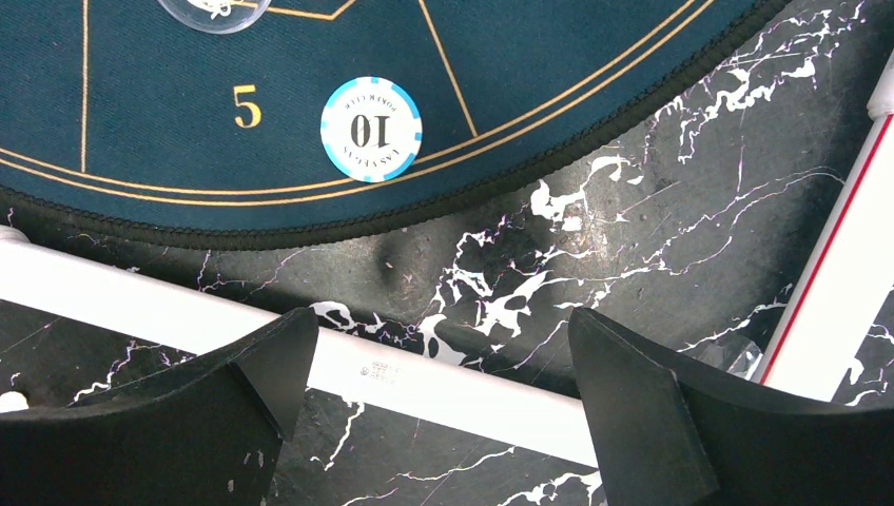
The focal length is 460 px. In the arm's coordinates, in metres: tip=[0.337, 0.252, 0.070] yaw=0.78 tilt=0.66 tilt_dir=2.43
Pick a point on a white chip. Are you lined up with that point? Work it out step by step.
White chip: pixel (370, 121)
Spot straight below the gripper: (449, 275)
Error right in the image ≈ -0.030 m
Error up in the image ≈ 0.065 m
Image right, in the arm's axes = (cos(yaw), sin(yaw)) = (cos(0.78), sin(0.78)) = (0.711, 0.703)
Image up, in the arm's axes = (-sin(yaw), cos(yaw)) = (-0.703, 0.711)
Move = error right · image right + error up · image up = -0.030 · (0.711, 0.703) + 0.065 · (-0.703, 0.711) = (-0.067, 0.025) m
Target = tip + move = (0.337, 0.252) + (-0.067, 0.025) = (0.270, 0.277) m
Length of the move = √((-0.067)² + 0.025²) = 0.072 m
Lined up (within 0.02 m)? 0.072 ≥ 0.02, so no
